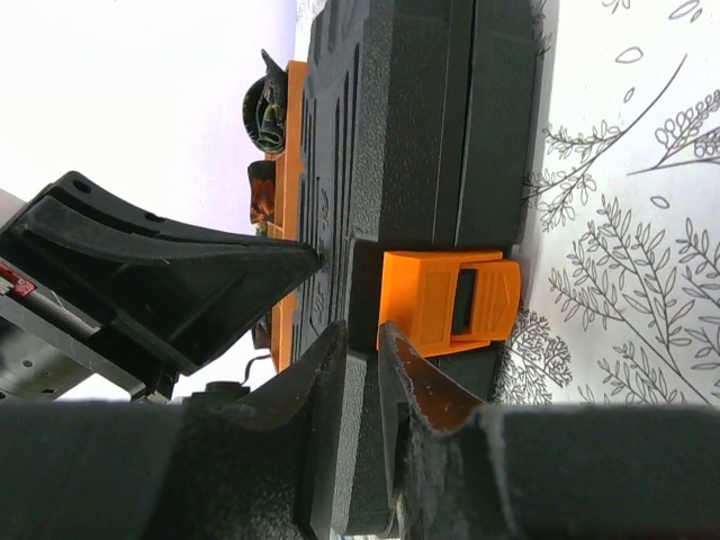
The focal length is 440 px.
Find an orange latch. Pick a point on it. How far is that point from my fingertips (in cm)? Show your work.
Where the fingertips would meet: at (361, 330), depth ≈ 14.9 cm
Orange latch: at (453, 300), depth ≈ 15.5 cm
Ahead = object depth − fingertip depth = 15.5 − 14.9 = 0.6 cm
Right of the fingertips ≈ 3.2 cm
Down from the fingertips ≈ -0.9 cm
Straight-line distance = √(ahead² + right² + down²) = √(0.6² + 3.2² + (-0.9)²) = 3.4 cm
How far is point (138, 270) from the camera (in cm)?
19.5
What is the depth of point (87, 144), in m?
0.71
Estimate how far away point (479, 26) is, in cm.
14.4
